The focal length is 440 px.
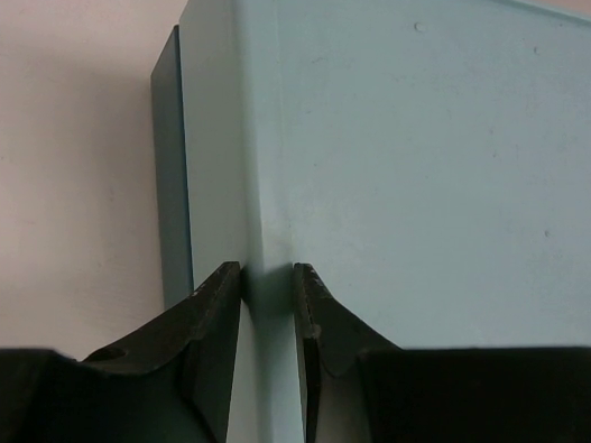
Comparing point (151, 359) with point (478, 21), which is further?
point (478, 21)

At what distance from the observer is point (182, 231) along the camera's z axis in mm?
221

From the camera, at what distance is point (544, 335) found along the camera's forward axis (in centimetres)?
21.6

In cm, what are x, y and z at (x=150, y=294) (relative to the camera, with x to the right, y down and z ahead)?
(-9.4, 4.7, 28.4)

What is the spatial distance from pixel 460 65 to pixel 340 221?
9.9 centimetres

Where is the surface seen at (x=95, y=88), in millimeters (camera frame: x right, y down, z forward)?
(-127, -85, 275)

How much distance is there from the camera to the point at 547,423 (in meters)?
0.030

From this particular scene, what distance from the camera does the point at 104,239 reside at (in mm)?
273

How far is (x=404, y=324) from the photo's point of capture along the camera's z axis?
178mm

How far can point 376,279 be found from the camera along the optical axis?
0.174 meters

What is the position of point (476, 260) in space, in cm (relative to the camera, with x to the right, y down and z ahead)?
(8.1, 1.8, 19.8)

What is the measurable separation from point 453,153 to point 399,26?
6.0cm

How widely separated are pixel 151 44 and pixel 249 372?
24.0cm

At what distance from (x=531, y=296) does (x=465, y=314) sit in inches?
1.76

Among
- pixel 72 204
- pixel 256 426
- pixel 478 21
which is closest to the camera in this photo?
pixel 256 426

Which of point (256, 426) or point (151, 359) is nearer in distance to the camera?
point (151, 359)

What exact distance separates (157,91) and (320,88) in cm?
13.4

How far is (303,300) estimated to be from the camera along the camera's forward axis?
0.354 ft

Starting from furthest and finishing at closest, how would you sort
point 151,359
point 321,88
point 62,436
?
point 321,88
point 151,359
point 62,436

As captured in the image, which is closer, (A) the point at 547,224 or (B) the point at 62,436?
(B) the point at 62,436

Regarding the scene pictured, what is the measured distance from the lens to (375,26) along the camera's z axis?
187 millimetres

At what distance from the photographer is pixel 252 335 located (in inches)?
5.56

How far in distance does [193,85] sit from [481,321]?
0.164 m
